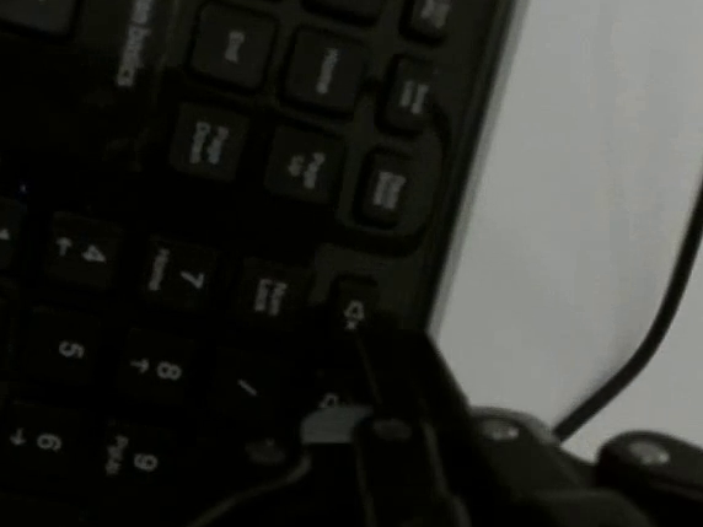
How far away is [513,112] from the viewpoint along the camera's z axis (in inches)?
8.65

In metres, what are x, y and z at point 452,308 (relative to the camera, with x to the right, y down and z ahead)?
(0.023, 0.011, 0.220)

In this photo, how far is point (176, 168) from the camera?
0.570 feet

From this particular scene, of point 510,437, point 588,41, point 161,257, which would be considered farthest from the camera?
point 588,41

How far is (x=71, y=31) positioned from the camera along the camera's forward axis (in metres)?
0.167

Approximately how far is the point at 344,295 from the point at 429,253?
0.021 meters

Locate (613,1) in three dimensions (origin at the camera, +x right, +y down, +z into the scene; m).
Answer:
(0.060, -0.061, 0.226)

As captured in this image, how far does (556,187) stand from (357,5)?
7.3cm

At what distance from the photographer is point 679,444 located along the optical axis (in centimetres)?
12.9

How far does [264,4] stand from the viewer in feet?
0.583

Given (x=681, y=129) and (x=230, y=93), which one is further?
(x=681, y=129)

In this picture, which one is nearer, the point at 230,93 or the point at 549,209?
the point at 230,93

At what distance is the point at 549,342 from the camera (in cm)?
22.9

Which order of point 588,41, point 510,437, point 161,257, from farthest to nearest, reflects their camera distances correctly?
1. point 588,41
2. point 161,257
3. point 510,437

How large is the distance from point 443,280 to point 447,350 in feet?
0.097

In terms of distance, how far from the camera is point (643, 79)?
0.756 ft

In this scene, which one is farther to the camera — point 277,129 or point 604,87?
point 604,87

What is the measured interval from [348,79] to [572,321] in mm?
89

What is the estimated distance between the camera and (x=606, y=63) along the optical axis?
0.743 ft

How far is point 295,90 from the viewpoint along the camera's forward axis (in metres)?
0.178

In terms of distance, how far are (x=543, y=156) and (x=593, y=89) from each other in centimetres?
2.0

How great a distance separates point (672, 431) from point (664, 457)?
0.129 m

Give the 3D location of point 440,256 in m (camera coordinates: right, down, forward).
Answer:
(0.018, -0.001, 0.194)
